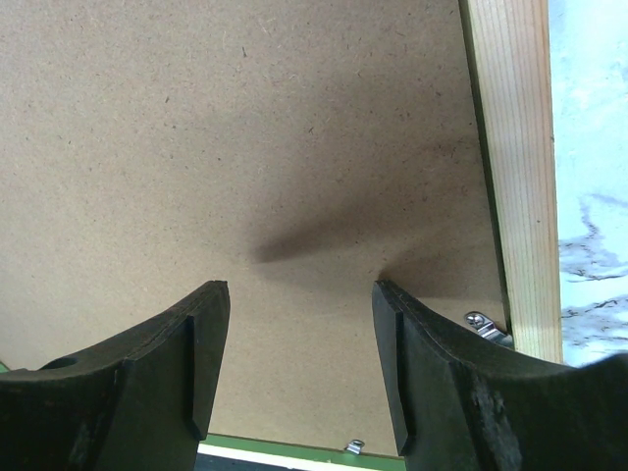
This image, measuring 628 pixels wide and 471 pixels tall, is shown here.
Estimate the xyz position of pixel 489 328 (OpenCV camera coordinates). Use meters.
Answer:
(0.069, 0.036, 0.153)

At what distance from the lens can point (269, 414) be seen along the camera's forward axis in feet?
0.80

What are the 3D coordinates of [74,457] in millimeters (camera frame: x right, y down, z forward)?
(-37, 34, 58)

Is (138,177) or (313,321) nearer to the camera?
(138,177)

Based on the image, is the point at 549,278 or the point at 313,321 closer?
the point at 549,278

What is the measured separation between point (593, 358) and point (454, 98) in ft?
0.41

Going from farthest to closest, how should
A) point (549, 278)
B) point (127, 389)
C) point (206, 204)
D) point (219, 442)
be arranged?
point (219, 442) → point (206, 204) → point (549, 278) → point (127, 389)

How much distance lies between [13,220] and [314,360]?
0.17 m

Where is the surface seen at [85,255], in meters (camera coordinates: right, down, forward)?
(-0.121, 0.009, 0.200)

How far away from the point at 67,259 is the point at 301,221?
0.14 meters

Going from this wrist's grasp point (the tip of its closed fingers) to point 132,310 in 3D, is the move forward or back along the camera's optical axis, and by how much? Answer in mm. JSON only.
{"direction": "forward", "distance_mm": 69}

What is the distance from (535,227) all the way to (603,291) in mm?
43

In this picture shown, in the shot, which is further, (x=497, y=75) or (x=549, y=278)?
(x=549, y=278)

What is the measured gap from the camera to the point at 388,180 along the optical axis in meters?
0.13

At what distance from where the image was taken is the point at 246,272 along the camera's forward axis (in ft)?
0.57

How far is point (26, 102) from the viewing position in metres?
0.15

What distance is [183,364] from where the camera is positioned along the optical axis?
0.315ft

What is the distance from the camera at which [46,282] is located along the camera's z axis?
228mm

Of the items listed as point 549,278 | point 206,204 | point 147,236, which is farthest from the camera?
point 147,236

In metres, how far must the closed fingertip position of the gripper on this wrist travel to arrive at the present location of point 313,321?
0.04

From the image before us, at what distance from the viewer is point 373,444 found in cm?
23.1

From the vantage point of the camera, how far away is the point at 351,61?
0.365 feet

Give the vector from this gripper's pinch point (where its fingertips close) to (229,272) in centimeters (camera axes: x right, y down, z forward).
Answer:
(-3.4, -0.4, 2.7)

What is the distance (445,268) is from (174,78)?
0.12m

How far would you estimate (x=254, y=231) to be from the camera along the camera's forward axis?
6.21 inches

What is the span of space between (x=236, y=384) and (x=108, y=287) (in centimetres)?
9.3

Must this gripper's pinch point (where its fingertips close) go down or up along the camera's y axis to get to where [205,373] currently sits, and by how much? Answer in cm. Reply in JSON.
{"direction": "down", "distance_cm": 2.1}
